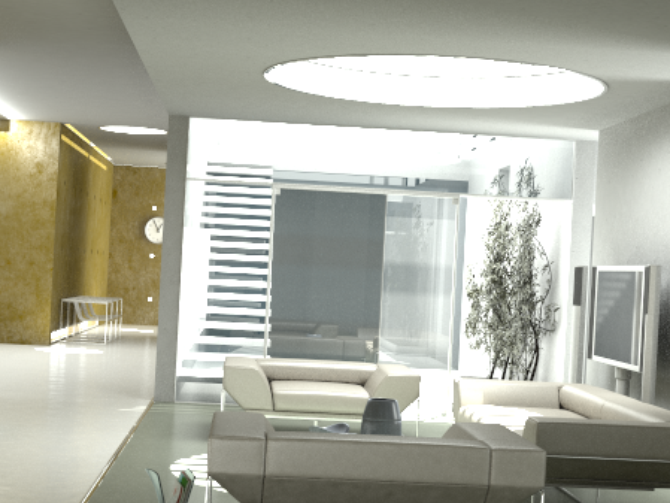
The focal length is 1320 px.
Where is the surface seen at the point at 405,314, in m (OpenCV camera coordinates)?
(0.67, 0.60, 12.59)

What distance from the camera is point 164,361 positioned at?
1247 cm

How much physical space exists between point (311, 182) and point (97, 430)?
11.8ft

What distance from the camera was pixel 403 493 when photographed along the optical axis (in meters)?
5.77

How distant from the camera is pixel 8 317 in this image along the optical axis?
764 inches

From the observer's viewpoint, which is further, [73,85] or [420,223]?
[73,85]

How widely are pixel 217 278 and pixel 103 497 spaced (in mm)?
5401

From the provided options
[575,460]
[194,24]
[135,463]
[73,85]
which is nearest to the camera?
[575,460]

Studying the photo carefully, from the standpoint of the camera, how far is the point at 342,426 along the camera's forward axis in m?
8.59

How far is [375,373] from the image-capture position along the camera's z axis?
34.1 feet

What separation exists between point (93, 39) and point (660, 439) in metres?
7.03

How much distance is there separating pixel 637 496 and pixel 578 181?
5015 mm

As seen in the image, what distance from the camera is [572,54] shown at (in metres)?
8.08

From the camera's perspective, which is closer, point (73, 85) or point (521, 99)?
point (521, 99)

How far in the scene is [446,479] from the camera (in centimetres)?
573

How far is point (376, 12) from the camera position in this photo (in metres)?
7.11

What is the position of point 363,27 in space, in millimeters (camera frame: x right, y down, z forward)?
(161, -1273, 7556)

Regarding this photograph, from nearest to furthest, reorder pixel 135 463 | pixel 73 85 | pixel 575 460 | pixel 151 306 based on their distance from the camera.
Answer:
pixel 575 460 → pixel 135 463 → pixel 73 85 → pixel 151 306

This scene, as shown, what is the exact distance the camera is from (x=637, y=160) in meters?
10.7

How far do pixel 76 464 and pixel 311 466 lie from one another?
3.08 m

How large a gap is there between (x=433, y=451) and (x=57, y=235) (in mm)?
14831

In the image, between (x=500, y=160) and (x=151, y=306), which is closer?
(x=500, y=160)

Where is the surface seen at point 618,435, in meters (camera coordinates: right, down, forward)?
(1.50, 0.97, 6.99)
